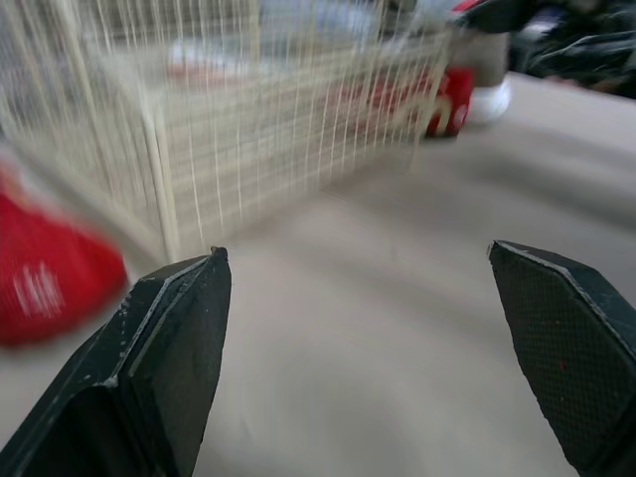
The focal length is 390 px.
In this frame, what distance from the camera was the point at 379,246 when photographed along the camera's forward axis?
26.0 centimetres

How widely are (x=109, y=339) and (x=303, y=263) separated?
179 mm

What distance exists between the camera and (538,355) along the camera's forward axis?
0.259 feet

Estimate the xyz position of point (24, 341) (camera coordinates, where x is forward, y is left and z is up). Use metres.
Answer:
(0.174, 0.135, -0.047)

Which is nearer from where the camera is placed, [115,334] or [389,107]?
[115,334]

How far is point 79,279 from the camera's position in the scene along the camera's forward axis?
19.1 centimetres

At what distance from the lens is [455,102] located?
0.400 meters

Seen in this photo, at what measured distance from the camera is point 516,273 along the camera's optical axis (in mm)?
88

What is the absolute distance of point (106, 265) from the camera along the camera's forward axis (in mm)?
204

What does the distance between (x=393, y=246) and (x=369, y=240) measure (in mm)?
16

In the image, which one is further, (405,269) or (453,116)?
(453,116)

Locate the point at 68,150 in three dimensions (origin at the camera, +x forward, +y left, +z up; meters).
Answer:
(0.277, 0.182, 0.063)

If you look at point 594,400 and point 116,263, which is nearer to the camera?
point 594,400

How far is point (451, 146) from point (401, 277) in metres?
0.237

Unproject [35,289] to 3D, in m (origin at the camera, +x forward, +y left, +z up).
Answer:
(0.180, 0.134, -0.024)

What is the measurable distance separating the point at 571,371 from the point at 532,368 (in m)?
0.014

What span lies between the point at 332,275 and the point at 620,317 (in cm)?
17.5

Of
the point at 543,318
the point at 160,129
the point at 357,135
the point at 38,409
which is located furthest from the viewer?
the point at 357,135

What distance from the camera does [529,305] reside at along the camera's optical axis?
0.082 meters

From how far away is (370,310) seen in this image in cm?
21.1

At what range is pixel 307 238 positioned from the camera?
0.851 ft

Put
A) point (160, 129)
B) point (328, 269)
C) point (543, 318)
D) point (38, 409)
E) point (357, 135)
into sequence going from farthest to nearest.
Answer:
point (357, 135), point (328, 269), point (160, 129), point (543, 318), point (38, 409)
